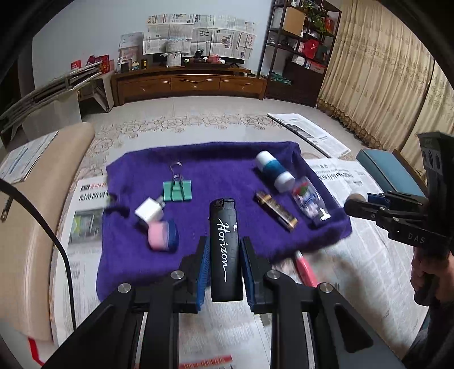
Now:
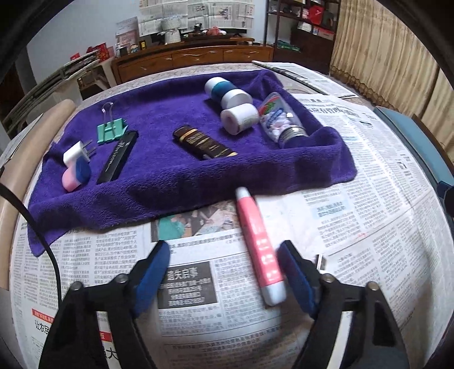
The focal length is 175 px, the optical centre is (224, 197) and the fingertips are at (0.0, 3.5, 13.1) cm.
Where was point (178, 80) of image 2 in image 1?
[229, 144]
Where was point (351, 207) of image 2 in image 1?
[349, 253]
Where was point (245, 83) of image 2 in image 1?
[277, 153]
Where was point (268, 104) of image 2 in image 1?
[301, 187]
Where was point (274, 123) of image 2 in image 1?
[308, 205]
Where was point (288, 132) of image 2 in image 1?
[319, 214]
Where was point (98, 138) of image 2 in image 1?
[164, 195]
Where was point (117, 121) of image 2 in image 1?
[186, 183]
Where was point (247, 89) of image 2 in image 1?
[280, 159]
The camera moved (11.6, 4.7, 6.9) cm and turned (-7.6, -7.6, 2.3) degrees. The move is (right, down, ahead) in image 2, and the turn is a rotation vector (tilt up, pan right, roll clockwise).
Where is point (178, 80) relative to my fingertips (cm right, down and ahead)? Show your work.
Same point in image 1: (229, 144)
Lens distortion: too large to triangulate
Estimated depth ≈ 22.3 cm
Right of the camera ≈ -7.3 cm
Down from the camera ≈ -18.5 cm
Offset = (right, down, depth) − fingertips = (-7.3, -18.5, 22.3) − (0.0, 3.5, 13.1) = (-7.3, -22.0, 9.2) cm
If I closed now, would that point be between the fingertips? no
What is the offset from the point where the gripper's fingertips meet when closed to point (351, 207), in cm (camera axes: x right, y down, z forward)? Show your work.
Same point in image 1: (349, 253)
Lens distortion: too large to triangulate
Estimated depth ≈ 13.8 cm
Right of the camera ≈ 12.5 cm
Down from the camera ≈ 1.0 cm
Offset = (right, down, depth) − fingertips = (12.5, 1.0, 13.8) − (0.0, 3.5, 13.1) = (12.5, -2.5, 0.7) cm
If I closed now, would that point be between the fingertips? no
